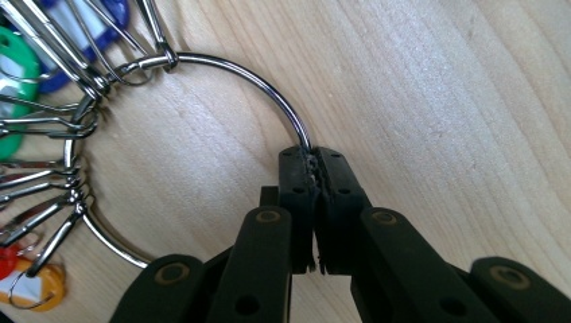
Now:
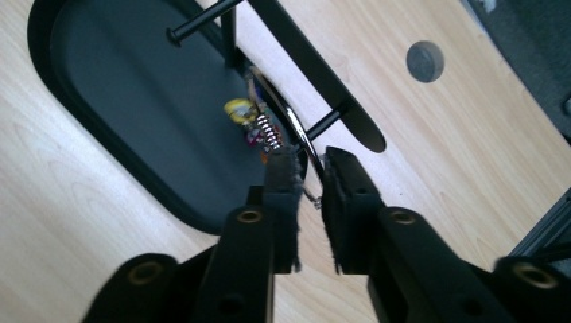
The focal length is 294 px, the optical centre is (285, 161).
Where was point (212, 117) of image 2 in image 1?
out of view
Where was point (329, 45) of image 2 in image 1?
out of view
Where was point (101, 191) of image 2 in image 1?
out of view
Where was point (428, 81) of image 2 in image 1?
out of view
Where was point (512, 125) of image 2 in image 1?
out of view
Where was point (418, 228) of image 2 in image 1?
on the gripper
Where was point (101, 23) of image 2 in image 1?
out of view
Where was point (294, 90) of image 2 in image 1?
out of view
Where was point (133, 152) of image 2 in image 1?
out of view
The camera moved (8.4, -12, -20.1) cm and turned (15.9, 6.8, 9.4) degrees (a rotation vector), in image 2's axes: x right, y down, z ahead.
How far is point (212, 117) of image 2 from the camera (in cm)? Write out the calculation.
Same point in image 1: out of view, so can't triangulate
Estimated depth ~ 30.4 cm
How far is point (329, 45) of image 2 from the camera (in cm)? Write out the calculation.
Same point in image 1: out of view, so can't triangulate
Estimated depth ~ 32.7 cm
